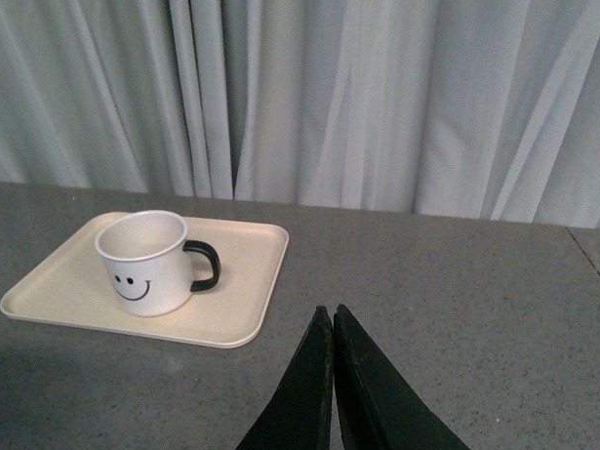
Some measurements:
Operator: What's the spatial distance between the handle near x=217, y=265 and the spot at pixel x=485, y=52? Roughly is fine.
Robot: roughly 0.39 m
Operator: Estimate the distance that separates the plate near x=243, y=285 and the spot at pixel x=87, y=394. Roughly is fine.
Robot: roughly 0.19 m
Operator: Let me check the distance from the spot at pixel x=180, y=72 to the spot at pixel x=482, y=44. Roughly is fine.
Robot: roughly 0.39 m
Operator: How much distance lies between the mug near x=145, y=265 and the spot at pixel x=67, y=85, point to point? Roughly is fine.
Robot: roughly 0.42 m
Operator: Relative to the camera, is the spot at pixel x=151, y=179 farther off than the plate near x=243, y=285? True or false?
Robot: true
Operator: Can you tell how far the handle near x=217, y=265 is from the camera? Roughly is fine.
Robot: roughly 0.41 m
Operator: How far is the mug near x=145, y=265 from where the picture was taken? Roughly is fine.
Robot: roughly 0.37 m
Operator: how far away is the spot at pixel x=67, y=85 from the camera in this shot
Roughly is fine.
Robot: roughly 0.62 m
